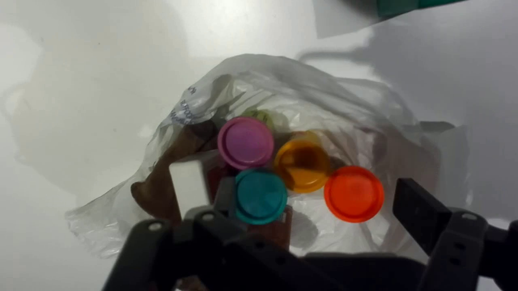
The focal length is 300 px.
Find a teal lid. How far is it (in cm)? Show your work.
Position in the image: (261, 194)
Edges: (261, 168), (261, 224)
Size in the image = 224 - 168 = 56 px
Actual size ≈ 4.8 cm
Depth = focal length * actual size / size in the image = 300 * 4.8 / 56 = 25.7 cm
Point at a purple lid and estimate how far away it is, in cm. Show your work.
Position in the image: (245, 138)
Edges: (218, 147), (272, 137)
Size in the image = sqrt((272 - 218)^2 + (147 - 137)^2) = 55 px
Actual size ≈ 4.9 cm
Depth = focal length * actual size / size in the image = 300 * 4.9 / 55 = 26.7 cm
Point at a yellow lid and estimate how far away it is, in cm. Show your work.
Position in the image: (301, 163)
Edges: (287, 142), (319, 188)
Size in the image = sqrt((319 - 287)^2 + (188 - 142)^2) = 56 px
Actual size ≈ 5.0 cm
Depth = focal length * actual size / size in the image = 300 * 5.0 / 56 = 26.8 cm
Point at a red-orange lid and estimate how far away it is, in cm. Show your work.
Position in the image: (353, 189)
Edges: (333, 173), (374, 215)
Size in the image = sqrt((374 - 333)^2 + (215 - 173)^2) = 59 px
Actual size ≈ 5.0 cm
Depth = focal length * actual size / size in the image = 300 * 5.0 / 59 = 25.4 cm
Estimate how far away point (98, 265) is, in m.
0.44
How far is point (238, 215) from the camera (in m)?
0.26
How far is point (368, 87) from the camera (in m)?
0.26
